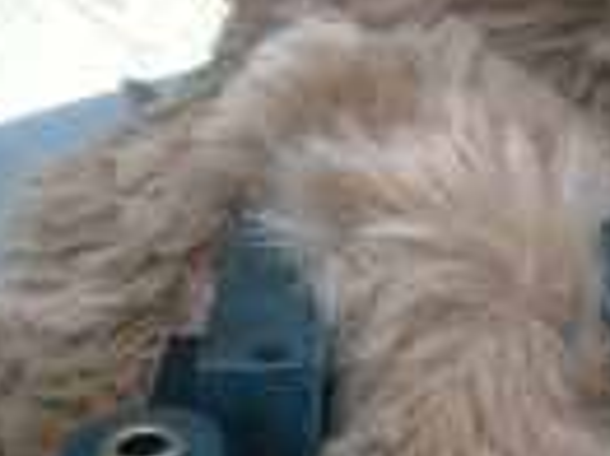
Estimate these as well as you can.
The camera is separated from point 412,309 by 8.0 centimeters.
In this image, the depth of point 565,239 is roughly 8.3 centimeters.
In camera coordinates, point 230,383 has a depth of 7.6 centimeters.
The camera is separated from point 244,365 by 7.6 centimeters.
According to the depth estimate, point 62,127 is 20.0 centimeters from the camera.
